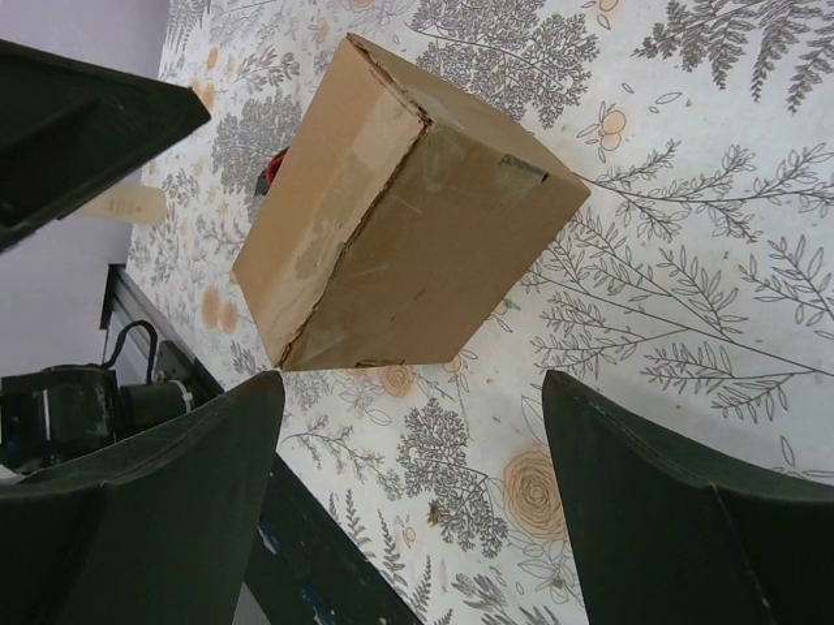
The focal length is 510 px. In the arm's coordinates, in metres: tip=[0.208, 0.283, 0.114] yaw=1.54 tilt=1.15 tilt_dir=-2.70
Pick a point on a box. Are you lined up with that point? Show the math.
Box: at (412, 202)
Going straight down, the gripper lands at: (579, 375)
Error right in the picture ≈ -0.009 m
Error up in the picture ≈ 0.058 m
Picture right, in the arm's axes = (cos(yaw), sin(yaw)) = (cos(1.54), sin(1.54)) = (0.031, 1.000)
Picture up, in the arm's axes = (-sin(yaw), cos(yaw)) = (-1.000, 0.031)
Move = error right * picture right + error up * picture up = -0.009 * (0.031, 1.000) + 0.058 * (-1.000, 0.031) = (-0.058, -0.007) m
Target = tip + move = (0.208, 0.283) + (-0.058, -0.007) = (0.150, 0.276) m
Distance to move = sqrt((-0.058)^2 + (-0.007)^2) = 0.058 m
Lined up (within 0.02 m)? 0.058 >= 0.02, so no
